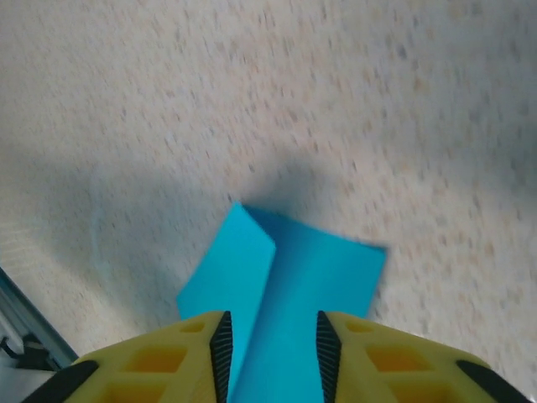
Input: Give the along-axis distance from the fingertip plane to the teal paper sheet near (273,290).
Output: 0.086 m
